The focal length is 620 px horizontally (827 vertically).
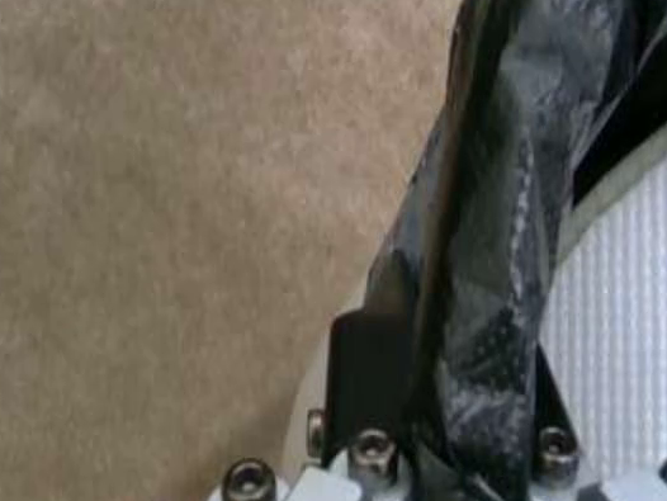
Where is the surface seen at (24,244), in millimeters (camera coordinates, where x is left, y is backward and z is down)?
(198, -413, -3)

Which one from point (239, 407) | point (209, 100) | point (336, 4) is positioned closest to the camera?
point (239, 407)

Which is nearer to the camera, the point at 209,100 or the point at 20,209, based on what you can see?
the point at 20,209

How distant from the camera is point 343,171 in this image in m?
0.506

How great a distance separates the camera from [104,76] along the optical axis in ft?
1.539

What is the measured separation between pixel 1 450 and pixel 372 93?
343mm

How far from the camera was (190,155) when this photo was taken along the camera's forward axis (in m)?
0.469

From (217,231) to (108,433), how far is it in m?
0.129

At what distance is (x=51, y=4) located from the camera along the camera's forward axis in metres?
0.475

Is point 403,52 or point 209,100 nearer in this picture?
point 209,100

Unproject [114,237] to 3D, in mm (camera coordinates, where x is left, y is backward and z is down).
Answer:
(147, -432, -6)

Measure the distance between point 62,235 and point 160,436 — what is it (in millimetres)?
121

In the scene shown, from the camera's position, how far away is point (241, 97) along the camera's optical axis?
19.64 inches

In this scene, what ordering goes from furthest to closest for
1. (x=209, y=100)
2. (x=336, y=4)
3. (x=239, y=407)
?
(x=336, y=4), (x=209, y=100), (x=239, y=407)

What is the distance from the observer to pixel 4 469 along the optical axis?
36.7 centimetres

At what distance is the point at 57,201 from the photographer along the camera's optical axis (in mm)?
429

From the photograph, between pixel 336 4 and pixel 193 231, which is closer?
pixel 193 231

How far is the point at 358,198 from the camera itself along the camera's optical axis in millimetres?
502

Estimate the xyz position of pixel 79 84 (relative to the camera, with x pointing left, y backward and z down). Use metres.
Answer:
(0.181, -0.461, -0.089)

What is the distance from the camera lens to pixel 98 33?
48.0cm

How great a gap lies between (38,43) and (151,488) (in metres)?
0.254

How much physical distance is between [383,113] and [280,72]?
9.0 cm

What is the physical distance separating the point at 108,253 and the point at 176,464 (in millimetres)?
117
